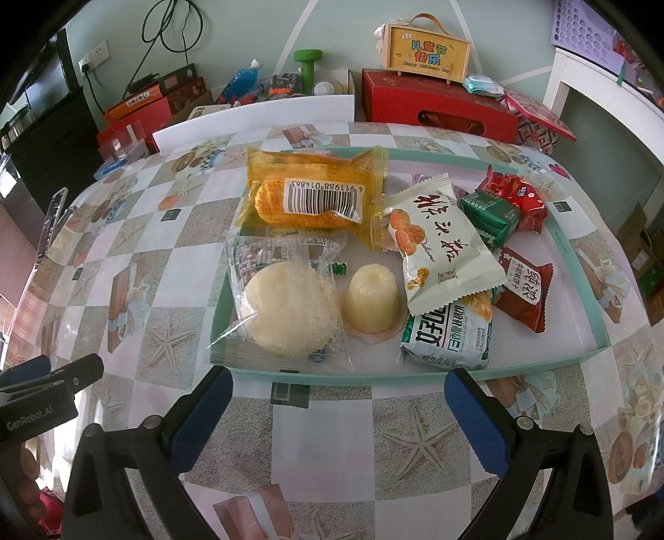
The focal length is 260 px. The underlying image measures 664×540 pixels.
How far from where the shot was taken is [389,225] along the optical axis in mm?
152

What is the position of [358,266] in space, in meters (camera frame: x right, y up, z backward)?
(0.017, 0.020, -0.187)

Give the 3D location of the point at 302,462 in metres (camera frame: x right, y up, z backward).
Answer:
(-0.020, -0.098, -0.123)

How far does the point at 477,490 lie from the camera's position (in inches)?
4.12

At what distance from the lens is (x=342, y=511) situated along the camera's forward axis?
10.7 cm

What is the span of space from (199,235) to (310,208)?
135 millimetres

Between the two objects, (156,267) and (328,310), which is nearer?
(328,310)

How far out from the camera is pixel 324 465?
0.401 feet

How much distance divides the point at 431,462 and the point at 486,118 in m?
0.564

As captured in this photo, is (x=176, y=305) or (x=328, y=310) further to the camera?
(x=176, y=305)

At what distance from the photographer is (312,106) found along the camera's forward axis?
13.23 inches

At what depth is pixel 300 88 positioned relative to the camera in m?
0.472

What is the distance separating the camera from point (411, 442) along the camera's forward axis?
0.416 feet

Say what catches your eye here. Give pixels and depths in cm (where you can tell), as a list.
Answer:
- white pouch (440, 245): 13.4 cm
- clear-wrapped white bun (286, 308)
- shallow teal tray (572, 267)
- green-white pack (448, 337): 12.8 cm
- wooden gift box (428, 50)
- pale jelly cup (374, 303): 13.7 cm

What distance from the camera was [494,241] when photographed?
0.145m

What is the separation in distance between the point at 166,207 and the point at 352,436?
30.5cm

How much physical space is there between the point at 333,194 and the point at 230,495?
19.3 centimetres

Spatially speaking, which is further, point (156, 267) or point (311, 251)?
point (156, 267)
